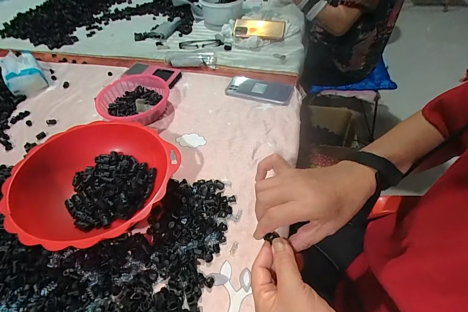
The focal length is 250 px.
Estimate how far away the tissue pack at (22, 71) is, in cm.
72.1
